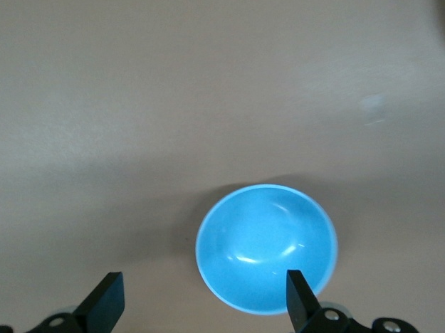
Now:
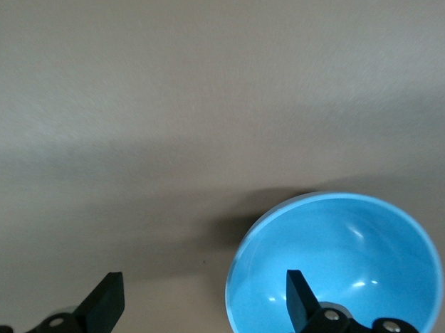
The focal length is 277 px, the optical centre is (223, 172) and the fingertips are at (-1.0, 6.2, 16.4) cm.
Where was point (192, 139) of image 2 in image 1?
[174, 153]
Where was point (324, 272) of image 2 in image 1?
[267, 240]
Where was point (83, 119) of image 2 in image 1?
[100, 141]
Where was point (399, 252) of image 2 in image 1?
[311, 222]
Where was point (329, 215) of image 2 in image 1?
[265, 199]
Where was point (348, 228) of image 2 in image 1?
[279, 208]
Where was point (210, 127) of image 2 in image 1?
[186, 144]
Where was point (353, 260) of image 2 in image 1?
[286, 230]
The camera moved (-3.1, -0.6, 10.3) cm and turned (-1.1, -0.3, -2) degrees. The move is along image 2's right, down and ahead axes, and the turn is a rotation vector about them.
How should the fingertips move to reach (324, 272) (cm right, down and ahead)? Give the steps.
Match in image 1: (267, 240)
Lens distortion: small
Corrected for the turn = (267, 240) rotated by (1.1, 0.3, 2) degrees = (266, 236)
Shift in x = 266 - 324 = -58 px
Pixels from centre = 266 - 223 = 43 px
Depth = (focal length × move right - pixels from centre × move ahead) / shift = (277 × (-3.1) - 43 × 10.3) / (-58) = (-858.7 - 442.9) / (-58) = -1301.6 / (-58) = 22.4 cm
Right of the camera = (x - centre x) × depth / focal length = (324 - 223) × 22.4 / 277 = 8.2 cm
Down from the camera = (y - centre y) × depth / focal length = (272 - 172) × 22.4 / 277 = 8.1 cm
From the fingertips = (right, down, depth) - fingertips = (8.2, 8.1, 22.4) - (-1.0, 6.2, 16.4) = (9.2, 1.9, 6.0) cm
Between the fingers? no
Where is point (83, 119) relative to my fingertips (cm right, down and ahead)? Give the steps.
Match in image 1: (100, 141)
Lens distortion: small, but there's too little parallax to triangulate reliably
Estimated depth ≈ 21.0 cm
Right of the camera = (x - centre x) × depth / focal length = (83 - 223) × 21.0 / 277 = -10.6 cm
Down from the camera = (y - centre y) × depth / focal length = (119 - 172) × 21.0 / 277 = -4.0 cm
From the fingertips = (right, down, depth) - fingertips = (-10.6, -4.0, 21.0) - (-1.0, 6.2, 16.4) = (-9.6, -10.2, 4.6) cm
Between the fingers? no
